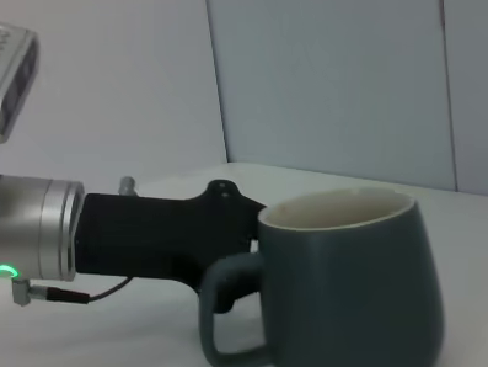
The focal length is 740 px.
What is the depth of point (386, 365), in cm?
35.5
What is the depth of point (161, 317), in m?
0.499
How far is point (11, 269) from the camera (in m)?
0.405
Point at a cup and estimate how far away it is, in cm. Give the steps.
Location: (349, 292)
Endpoints: (199, 295), (440, 295)
Size in the image = 440 - 199 = 241 px
Physical size ≈ 12.2 cm
Distance from the camera = focal length · physical size / size in the image = 740 · 12.2 / 241 = 37.5 cm
